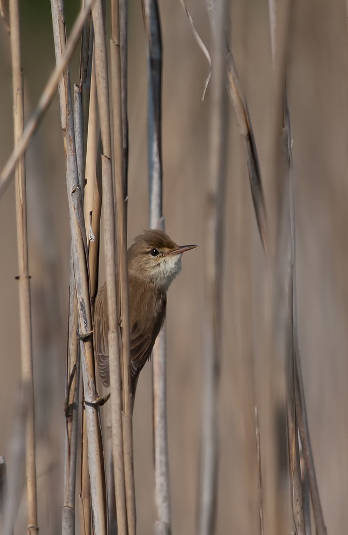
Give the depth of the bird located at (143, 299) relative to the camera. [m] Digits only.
0.384
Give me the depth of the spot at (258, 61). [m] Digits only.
0.396
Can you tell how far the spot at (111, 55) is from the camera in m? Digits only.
0.245
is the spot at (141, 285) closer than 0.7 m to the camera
yep
